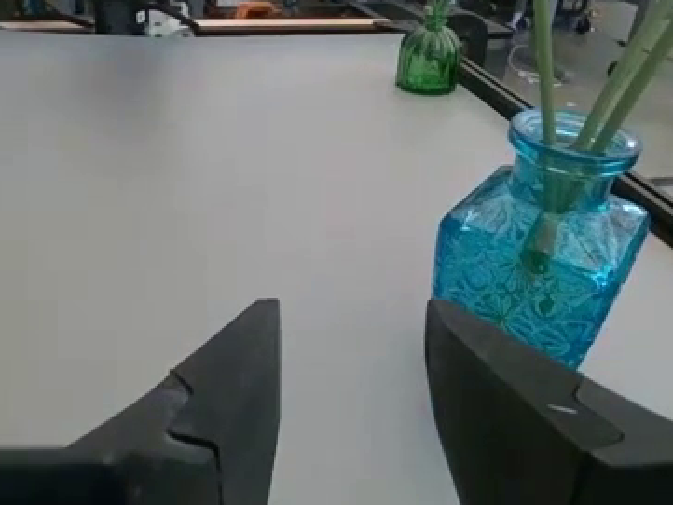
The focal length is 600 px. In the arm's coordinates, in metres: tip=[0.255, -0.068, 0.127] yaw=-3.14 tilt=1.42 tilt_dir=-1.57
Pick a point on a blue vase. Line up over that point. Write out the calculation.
Blue vase: at (543, 256)
Going straight down, the gripper lands: below the image
Gap right in the image ≈ 0.077 m
Gap up in the image ≈ 0.094 m
Image right, in the arm's axes = (cos(yaw), sin(yaw)) = (cos(-3.14), sin(-3.14)) = (-1.000, -0.002)
Image up, in the arm's axes = (-sin(yaw), cos(yaw)) = (0.002, -1.000)
Move = gap right · image right + gap up · image up = 0.077 · (-1.000, -0.002) + 0.094 · (0.002, -1.000) = (-0.077, -0.094) m
Target = tip + move = (0.255, -0.068) + (-0.077, -0.094) = (0.178, -0.162) m
Distance to move = √((-0.077)² + (-0.094)²) = 0.122 m
Already lined up (within 0.02 m)? 0.122 ≥ 0.02, so no
